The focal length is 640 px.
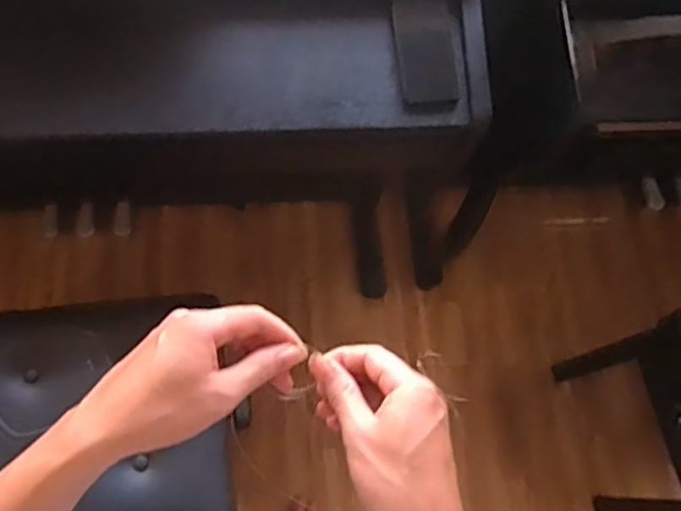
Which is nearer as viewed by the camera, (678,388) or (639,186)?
(678,388)

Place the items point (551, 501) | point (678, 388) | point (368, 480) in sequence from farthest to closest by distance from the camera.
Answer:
point (551, 501)
point (678, 388)
point (368, 480)

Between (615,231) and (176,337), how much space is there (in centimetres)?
172.0

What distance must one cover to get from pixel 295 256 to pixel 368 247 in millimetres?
192

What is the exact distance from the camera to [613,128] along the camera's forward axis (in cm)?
94.5

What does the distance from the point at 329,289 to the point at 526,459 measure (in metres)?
0.60

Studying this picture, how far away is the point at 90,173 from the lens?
5.093ft

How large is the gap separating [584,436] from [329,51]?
3.840 ft

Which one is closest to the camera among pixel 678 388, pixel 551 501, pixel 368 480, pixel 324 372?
pixel 368 480

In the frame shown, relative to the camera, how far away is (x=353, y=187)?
167.0 cm

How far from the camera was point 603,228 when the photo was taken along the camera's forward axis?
183.8 cm

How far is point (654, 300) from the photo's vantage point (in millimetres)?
1933

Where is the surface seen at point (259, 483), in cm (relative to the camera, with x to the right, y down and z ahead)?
(-18.8, 51.0, 146.3)

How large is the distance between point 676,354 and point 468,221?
0.43 metres

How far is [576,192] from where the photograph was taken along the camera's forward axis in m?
1.83

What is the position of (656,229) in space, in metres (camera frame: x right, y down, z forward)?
(0.888, -0.080, 1.949)

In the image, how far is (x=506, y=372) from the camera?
1.61 m

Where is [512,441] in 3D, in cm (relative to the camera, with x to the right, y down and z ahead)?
(38.4, 42.0, 155.6)

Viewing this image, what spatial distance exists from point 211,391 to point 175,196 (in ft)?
4.33

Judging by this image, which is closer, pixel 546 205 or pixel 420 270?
pixel 420 270

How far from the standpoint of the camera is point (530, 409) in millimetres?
1581

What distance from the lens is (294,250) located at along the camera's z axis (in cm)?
169.6

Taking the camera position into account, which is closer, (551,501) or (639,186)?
(551,501)
